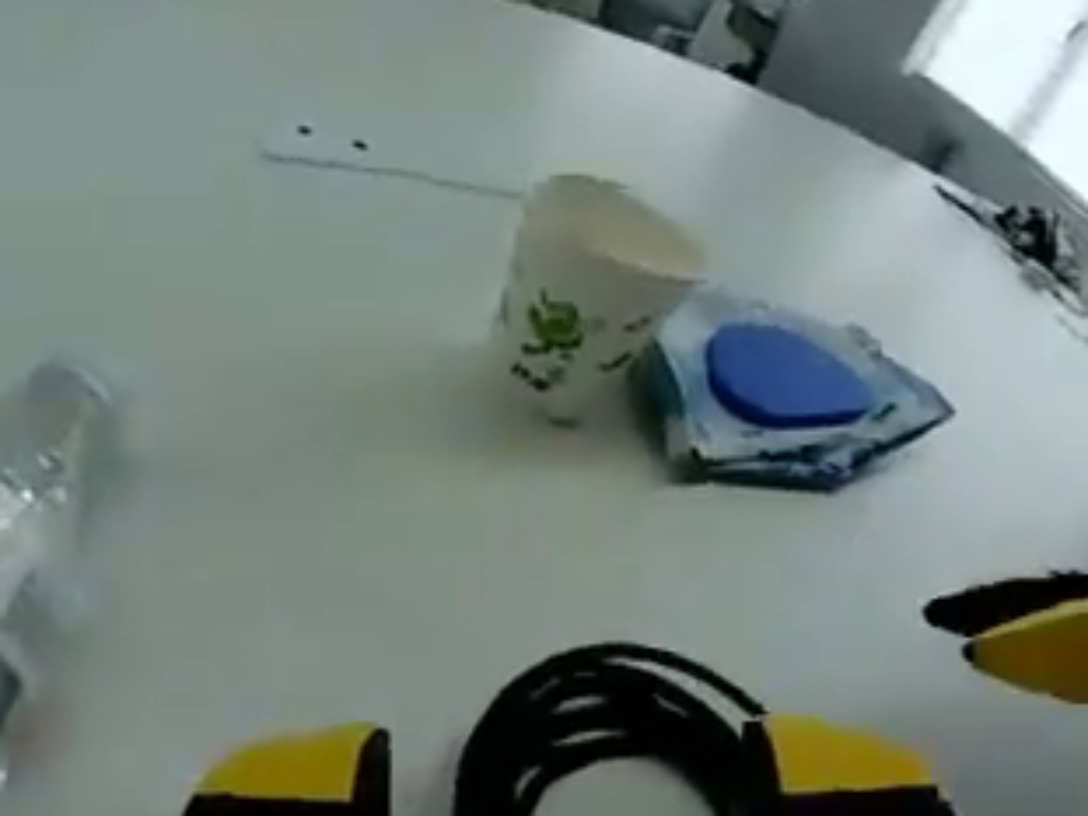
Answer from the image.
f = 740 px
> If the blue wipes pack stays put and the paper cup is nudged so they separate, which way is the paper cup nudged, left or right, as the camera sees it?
left
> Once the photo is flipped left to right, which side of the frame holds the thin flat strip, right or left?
right
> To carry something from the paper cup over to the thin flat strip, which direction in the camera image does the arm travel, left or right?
left
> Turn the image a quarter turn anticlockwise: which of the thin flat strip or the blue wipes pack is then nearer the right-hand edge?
the blue wipes pack
